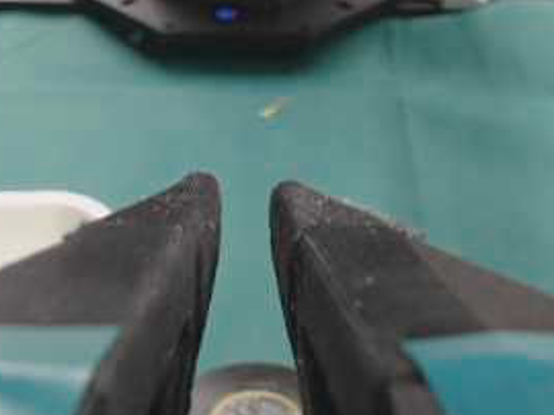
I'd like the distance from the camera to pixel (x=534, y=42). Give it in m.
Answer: 0.793 m
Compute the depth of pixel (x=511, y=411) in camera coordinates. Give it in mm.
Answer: 91 mm
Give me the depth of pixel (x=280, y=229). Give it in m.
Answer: 0.157 m
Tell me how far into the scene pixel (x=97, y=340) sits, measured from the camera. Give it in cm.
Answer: 10.1 cm
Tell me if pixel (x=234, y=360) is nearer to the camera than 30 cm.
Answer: No
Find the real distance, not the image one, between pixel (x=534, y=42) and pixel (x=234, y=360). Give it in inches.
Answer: 13.3 in
